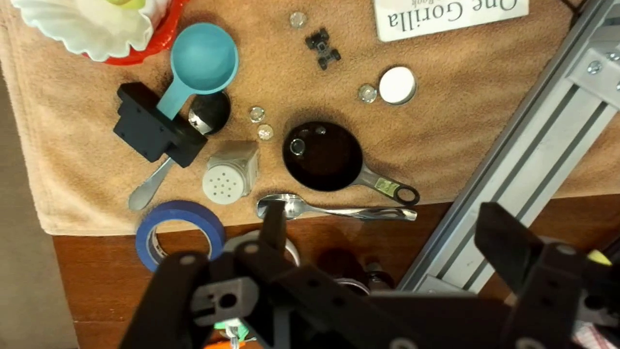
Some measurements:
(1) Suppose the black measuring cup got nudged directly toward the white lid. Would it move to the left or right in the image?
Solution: left
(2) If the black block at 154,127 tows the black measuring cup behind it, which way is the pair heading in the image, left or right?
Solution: left
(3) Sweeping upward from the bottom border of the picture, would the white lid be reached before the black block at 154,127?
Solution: yes
